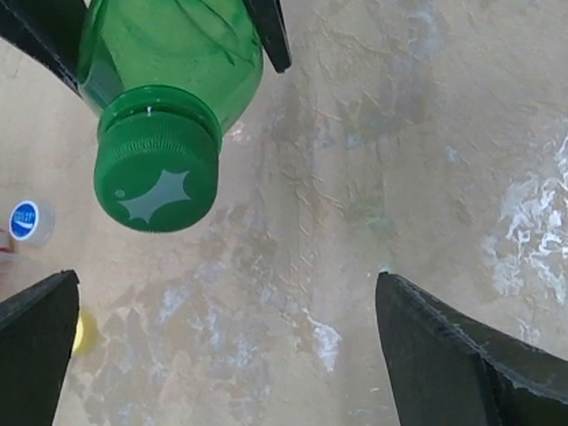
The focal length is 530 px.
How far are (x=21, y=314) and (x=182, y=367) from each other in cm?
21.2

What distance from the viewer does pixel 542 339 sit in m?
0.24

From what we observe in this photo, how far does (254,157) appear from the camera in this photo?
12.72 inches

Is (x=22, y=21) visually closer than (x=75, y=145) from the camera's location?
Yes

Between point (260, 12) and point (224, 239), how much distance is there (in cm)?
17.2

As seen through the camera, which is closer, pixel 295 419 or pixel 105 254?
pixel 295 419

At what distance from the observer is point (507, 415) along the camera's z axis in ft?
0.24

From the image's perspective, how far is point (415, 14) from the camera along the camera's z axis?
30.4 centimetres

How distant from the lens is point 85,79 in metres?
0.16

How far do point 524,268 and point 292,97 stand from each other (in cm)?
15.9

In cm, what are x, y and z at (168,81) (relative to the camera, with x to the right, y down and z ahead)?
(-3.1, -3.5, 13.9)

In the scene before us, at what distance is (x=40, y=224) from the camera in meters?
0.37

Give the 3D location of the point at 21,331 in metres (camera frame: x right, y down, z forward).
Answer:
(-0.055, 0.025, 0.108)

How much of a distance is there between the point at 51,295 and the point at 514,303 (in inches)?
8.17

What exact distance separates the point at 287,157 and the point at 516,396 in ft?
0.82

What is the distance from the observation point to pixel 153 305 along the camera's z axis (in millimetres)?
327

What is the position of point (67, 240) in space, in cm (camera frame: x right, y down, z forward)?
(-15.2, 2.0, 36.7)

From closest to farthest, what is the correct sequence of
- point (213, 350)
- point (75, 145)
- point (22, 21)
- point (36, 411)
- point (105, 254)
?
point (36, 411), point (22, 21), point (213, 350), point (105, 254), point (75, 145)

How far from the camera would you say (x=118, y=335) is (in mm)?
332

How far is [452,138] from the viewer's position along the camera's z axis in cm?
28.0

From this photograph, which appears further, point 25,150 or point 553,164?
point 25,150

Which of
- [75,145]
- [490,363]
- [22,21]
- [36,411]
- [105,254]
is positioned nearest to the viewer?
[490,363]

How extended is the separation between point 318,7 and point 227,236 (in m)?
0.15
